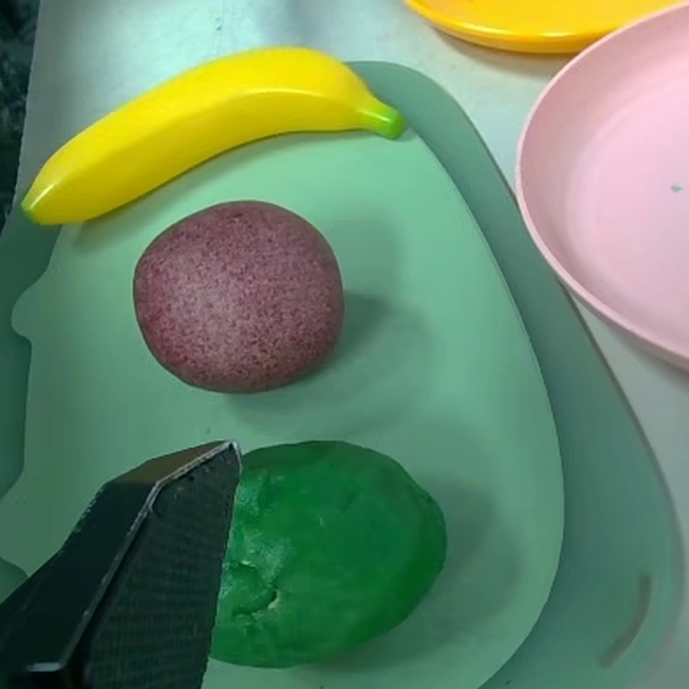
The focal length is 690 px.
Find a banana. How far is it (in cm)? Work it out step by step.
Position in the image: (256, 95)
Endpoints: (42, 168), (362, 83)
Apparent size = √((362 − 42)² + (168 − 83)²) = 331 px
Physical size ≈ 13.8 cm
Distance from the camera = focal length × physical size ÷ apparent size = 690 × 13.8 ÷ 331 = 28.8 cm
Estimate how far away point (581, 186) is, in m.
0.256
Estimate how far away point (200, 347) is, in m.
0.199
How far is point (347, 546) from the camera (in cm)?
14.7
